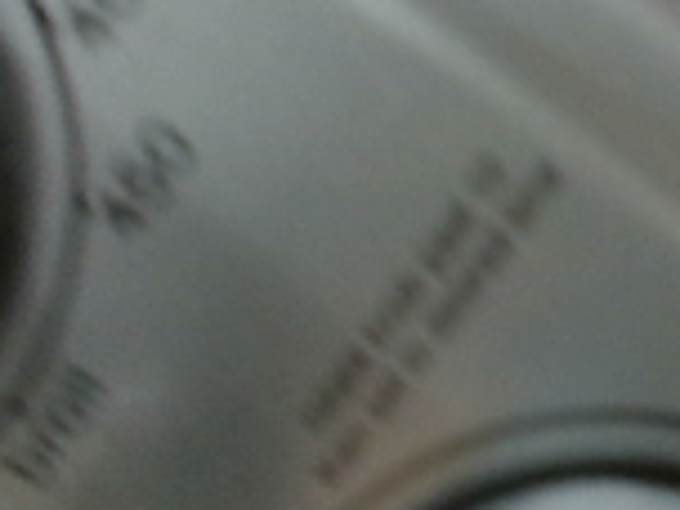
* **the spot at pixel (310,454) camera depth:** 8 cm.
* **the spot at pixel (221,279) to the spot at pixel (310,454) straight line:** 1 cm.
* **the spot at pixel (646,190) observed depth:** 7 cm.
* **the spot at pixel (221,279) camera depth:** 7 cm.
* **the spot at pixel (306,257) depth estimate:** 7 cm.
